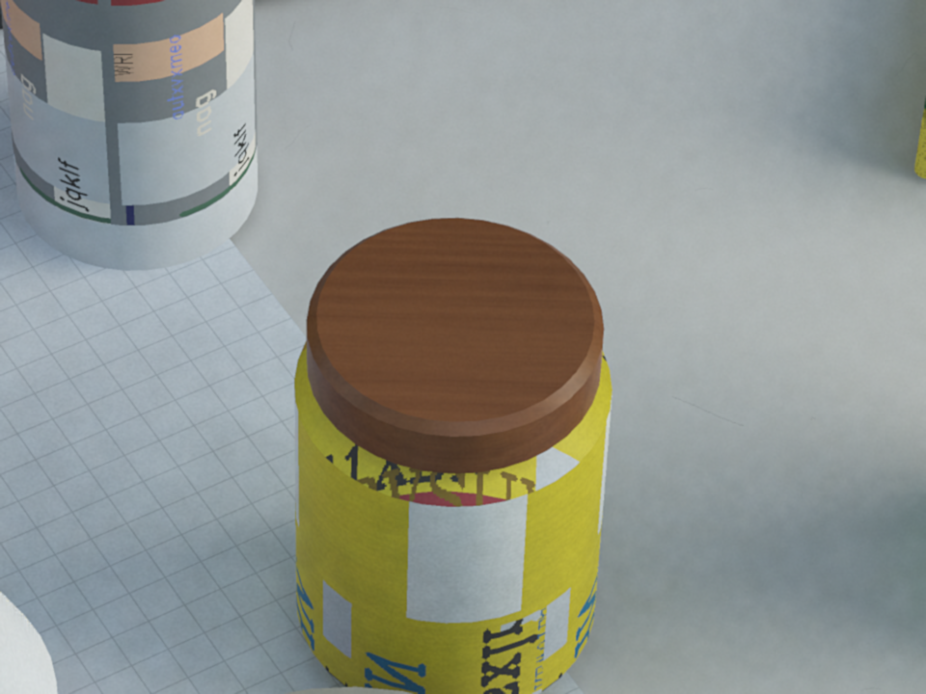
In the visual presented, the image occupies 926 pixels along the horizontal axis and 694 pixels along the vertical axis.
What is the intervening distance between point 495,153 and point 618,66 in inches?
1.70

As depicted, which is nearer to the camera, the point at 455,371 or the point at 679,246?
the point at 455,371

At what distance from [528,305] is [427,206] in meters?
0.156

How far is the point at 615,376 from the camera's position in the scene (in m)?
0.896

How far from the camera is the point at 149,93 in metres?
0.869

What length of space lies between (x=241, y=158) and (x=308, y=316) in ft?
0.445

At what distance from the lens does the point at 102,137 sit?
2.884 ft

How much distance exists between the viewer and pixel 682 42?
3.184 ft

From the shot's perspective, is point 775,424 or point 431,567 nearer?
point 431,567

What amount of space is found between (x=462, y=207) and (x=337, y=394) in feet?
0.567

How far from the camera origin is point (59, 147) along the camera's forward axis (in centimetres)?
88.7

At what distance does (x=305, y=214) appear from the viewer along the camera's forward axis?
92.8cm

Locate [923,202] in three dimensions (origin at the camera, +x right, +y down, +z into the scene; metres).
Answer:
(0.109, -0.034, 0.935)

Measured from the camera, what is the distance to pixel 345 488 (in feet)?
2.547

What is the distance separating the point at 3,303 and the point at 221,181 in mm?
57

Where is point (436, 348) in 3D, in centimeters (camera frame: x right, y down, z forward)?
(-0.5, 0.0, 76.9)

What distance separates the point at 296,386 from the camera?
78.8 centimetres

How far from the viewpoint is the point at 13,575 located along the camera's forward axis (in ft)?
2.785

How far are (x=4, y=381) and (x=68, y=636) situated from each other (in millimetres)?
75

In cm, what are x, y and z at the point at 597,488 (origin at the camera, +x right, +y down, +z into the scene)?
(2.7, 2.8, 79.5)
